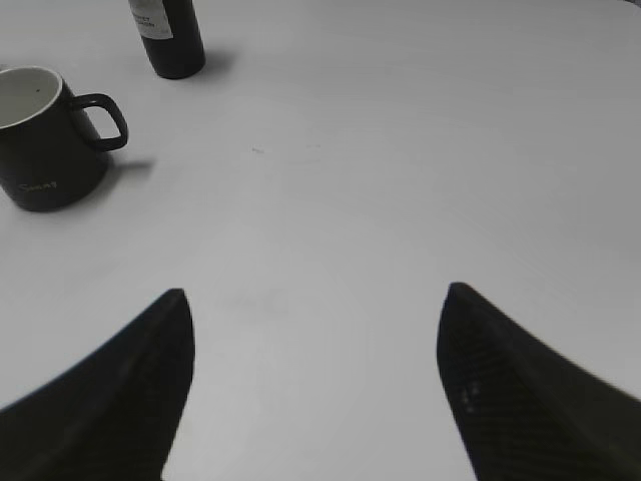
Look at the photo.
Operator: Estimate the camera's range to the point at (473, 371). [m]
Robot: about 0.100 metres
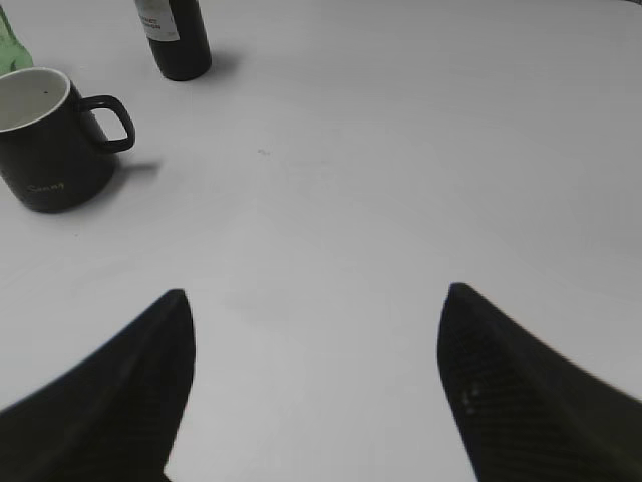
Operator: Estimate the camera's range to the point at (430, 110). [m]
Robot: about 0.483 metres
